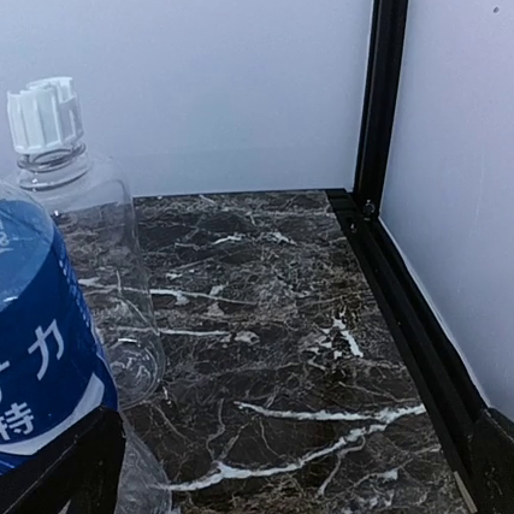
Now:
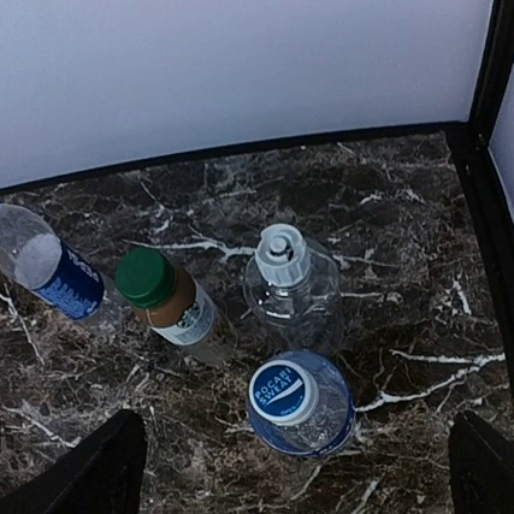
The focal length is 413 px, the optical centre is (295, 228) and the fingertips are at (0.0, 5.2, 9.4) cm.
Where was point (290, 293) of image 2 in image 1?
[42, 176]
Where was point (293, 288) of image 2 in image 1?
[43, 159]
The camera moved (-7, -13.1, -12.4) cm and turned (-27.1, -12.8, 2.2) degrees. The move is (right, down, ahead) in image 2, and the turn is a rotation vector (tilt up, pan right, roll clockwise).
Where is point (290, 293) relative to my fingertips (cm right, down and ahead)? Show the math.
In image 1: (42, 176)
Lens distortion: large, but it has little effect on this depth
Corrected for the turn = (42, 176) rotated by (27.1, 12.8, -2.2) degrees = (119, -24)
Shift in y = -24 - 293 = -317 px
Pixels from centre = -24 - 228 = -252 px
Depth = (focal length * move down - pixels from centre * move ahead) / shift = (413 * (-13.1) - (-252) * (-12.4)) / (-317) = (-5410.3 - 3124.8) / (-317) = -8535.1 / (-317) = 26.9 cm
Right of the camera = (x - centre x) * depth / focal length = (290 - 295) * 26.9 / 413 = -0.3 cm
Down from the camera = (y - centre y) * depth / focal length = (293 - 228) * 26.9 / 413 = 4.2 cm
From the fingertips = (right, down, depth) - fingertips = (-0.3, 4.2, 26.9) - (0.0, 5.2, 9.4) = (-0.3, -1.0, 17.5) cm
If I closed now, would that point be between the fingertips? no
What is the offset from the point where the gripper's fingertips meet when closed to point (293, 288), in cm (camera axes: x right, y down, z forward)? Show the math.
In image 1: (43, 159)
Lens distortion: large, but it has little effect on this depth
Corrected for the turn = (43, 159) rotated by (27.1, 12.8, -2.2) degrees = (115, -45)
Shift in y = -45 - 288 = -333 px
Pixels from centre = -45 - 228 = -273 px
Depth = (focal length * move down - pixels from centre * move ahead) / shift = (413 * (-13.1) - (-273) * (-12.4)) / (-333) = (-5410.3 - 3385.2) / (-333) = -8795.5 / (-333) = 26.4 cm
Right of the camera = (x - centre x) * depth / focal length = (293 - 295) * 26.4 / 413 = -0.1 cm
Down from the camera = (y - centre y) * depth / focal length = (288 - 228) * 26.4 / 413 = 3.8 cm
From the fingertips = (right, down, depth) - fingertips = (-0.1, 3.8, 26.4) - (0.0, 5.2, 9.4) = (-0.1, -1.4, 17.0) cm
If I closed now, would that point be between the fingertips? no
